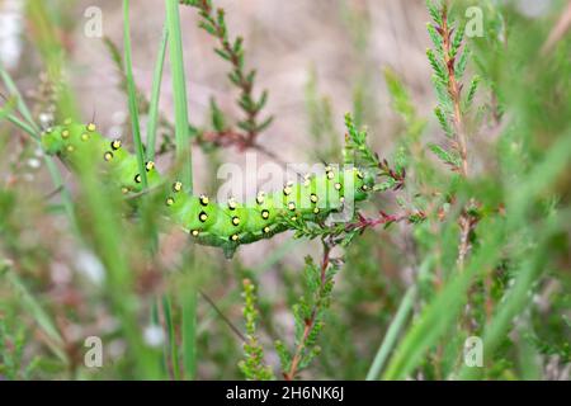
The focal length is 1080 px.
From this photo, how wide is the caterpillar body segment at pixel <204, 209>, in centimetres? Around 0.8 cm.
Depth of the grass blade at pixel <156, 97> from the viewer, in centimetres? Around 17.8 cm.
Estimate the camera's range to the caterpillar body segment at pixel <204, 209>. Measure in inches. Around 6.9 in.
